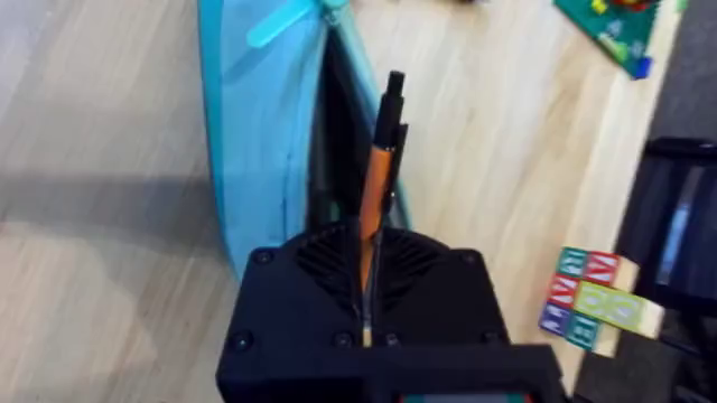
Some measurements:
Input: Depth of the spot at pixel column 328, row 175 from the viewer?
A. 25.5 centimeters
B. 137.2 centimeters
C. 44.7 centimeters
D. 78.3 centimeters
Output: A
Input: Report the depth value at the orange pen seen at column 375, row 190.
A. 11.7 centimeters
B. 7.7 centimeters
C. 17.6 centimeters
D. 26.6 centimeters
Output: C
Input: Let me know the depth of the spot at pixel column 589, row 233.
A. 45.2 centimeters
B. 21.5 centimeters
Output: A
